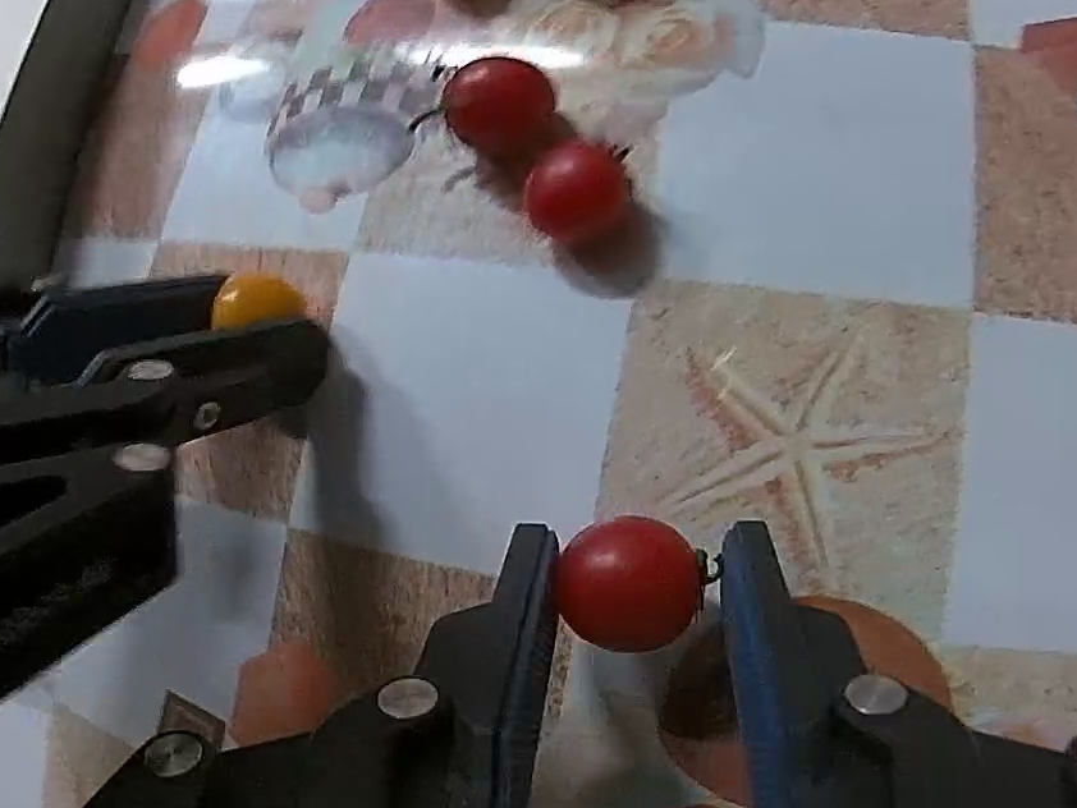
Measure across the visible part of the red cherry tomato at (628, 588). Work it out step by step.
Physical size ≈ 2.1 cm
Opposite edges: (628, 517), (628, 651)
Size in pixels = 651 - 517 = 134 px
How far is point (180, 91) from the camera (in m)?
0.197
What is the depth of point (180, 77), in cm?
19.8
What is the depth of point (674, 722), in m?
0.130
